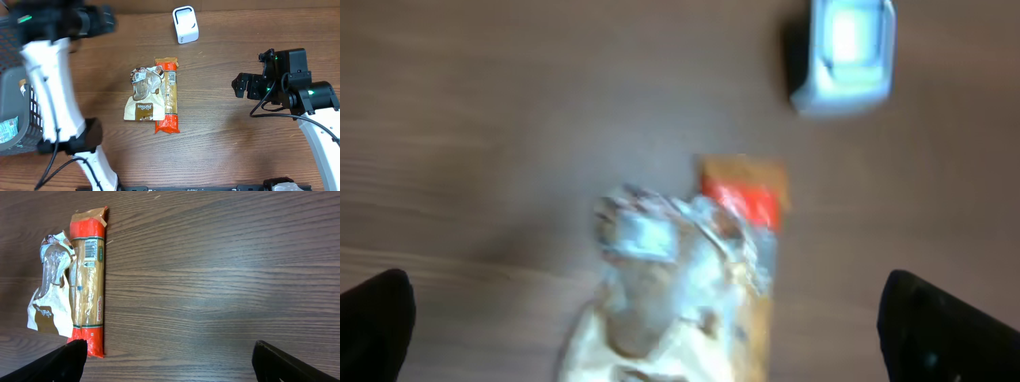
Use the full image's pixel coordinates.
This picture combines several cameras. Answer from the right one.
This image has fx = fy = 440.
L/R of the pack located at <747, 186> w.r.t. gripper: right
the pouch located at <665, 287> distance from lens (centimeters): 44.4
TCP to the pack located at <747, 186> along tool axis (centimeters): 32.4
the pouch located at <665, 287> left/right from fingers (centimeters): 2.6 to the right
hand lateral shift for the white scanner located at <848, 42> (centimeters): 21.5 to the right
